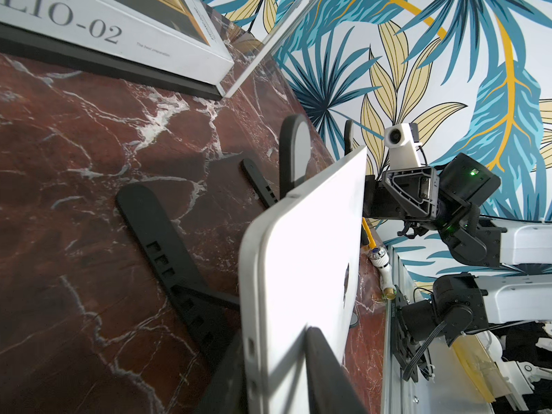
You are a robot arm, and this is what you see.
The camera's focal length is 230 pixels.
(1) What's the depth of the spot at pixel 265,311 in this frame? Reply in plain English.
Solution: Looks like 0.062 m.
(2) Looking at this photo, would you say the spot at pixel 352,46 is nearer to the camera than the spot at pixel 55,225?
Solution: Nope
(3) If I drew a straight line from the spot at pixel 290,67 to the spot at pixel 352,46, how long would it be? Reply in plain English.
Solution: Approximately 0.201 m.
